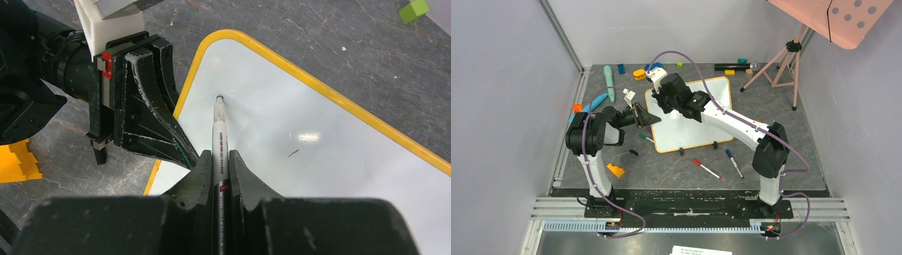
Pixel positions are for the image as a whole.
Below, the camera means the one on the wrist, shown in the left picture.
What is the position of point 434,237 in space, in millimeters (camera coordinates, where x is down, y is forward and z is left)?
(83, 174, -161)

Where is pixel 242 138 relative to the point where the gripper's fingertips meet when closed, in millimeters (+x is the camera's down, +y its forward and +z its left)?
(-9, 44, -16)

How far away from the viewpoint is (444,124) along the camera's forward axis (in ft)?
1.23

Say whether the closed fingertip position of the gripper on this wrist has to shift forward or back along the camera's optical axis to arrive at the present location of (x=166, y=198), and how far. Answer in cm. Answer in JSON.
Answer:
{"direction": "back", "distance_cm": 11.6}

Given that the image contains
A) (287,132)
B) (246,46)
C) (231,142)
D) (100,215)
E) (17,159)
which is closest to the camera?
(100,215)

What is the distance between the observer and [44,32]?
7.40 inches

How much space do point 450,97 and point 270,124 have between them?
15.79 inches

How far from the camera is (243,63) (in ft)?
0.53

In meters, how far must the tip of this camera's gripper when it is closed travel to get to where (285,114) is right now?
0.06

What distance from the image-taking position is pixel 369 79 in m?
0.38

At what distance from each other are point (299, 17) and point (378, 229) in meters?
0.42

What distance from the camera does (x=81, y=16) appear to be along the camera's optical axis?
144 millimetres

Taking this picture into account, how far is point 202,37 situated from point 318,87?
0.27 metres

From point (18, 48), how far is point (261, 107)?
188mm

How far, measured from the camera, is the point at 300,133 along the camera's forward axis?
0.17 meters

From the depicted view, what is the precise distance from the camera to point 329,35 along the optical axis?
15.06 inches

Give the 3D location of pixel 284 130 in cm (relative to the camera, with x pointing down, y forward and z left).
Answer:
(0.1, 17.4, -4.5)

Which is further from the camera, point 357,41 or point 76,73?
point 357,41

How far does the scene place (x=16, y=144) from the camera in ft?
1.06

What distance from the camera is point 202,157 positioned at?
121 millimetres

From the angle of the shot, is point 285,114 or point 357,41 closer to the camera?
point 285,114

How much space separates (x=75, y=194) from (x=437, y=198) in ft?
1.35

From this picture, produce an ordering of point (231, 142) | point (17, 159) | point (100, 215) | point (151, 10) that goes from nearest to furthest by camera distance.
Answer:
point (100, 215), point (231, 142), point (17, 159), point (151, 10)

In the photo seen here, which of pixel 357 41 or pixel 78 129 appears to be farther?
pixel 357 41

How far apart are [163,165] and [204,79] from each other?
0.421ft

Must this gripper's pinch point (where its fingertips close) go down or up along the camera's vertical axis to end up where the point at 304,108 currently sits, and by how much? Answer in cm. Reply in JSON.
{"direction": "up", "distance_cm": 3.1}

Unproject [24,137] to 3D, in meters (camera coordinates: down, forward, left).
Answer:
(0.009, 0.229, 0.202)
